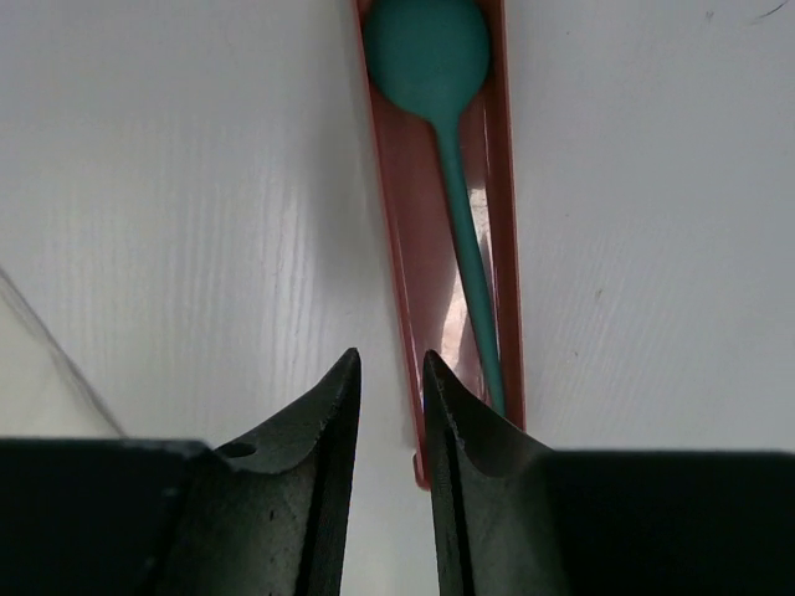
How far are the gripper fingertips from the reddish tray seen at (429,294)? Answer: I estimate 5.6 centimetres.
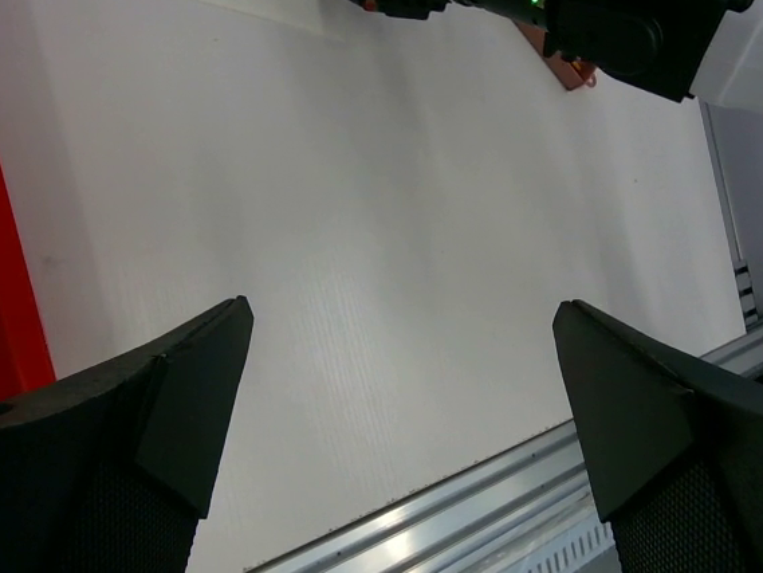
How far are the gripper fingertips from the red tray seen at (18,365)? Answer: I estimate 19.9 centimetres.
